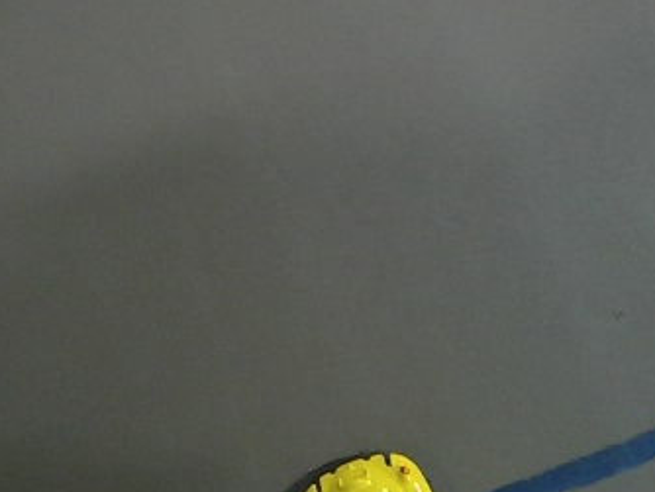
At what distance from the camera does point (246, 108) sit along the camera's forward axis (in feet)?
1.027

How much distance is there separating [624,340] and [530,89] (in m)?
0.092

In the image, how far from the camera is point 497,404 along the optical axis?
312 mm

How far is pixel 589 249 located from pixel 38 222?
19.0 cm

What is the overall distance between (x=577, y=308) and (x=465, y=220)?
4.9 cm

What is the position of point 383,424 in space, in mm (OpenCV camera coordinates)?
(19, 62, 313)

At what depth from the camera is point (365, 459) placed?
0.307 meters

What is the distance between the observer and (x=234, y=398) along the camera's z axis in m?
0.314

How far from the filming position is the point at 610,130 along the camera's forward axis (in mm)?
311

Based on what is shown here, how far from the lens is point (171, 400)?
0.314m

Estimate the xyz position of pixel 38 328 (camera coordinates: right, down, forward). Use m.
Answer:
(-0.100, 0.028, 0.315)

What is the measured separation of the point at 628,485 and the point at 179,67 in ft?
0.693

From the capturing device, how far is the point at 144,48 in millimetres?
314

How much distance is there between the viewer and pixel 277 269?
1.028 feet

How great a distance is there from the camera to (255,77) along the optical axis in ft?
1.027

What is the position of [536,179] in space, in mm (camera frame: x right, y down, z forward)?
(72, -23, 311)

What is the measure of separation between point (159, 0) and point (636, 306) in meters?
0.195

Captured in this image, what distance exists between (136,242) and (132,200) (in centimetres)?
1.4
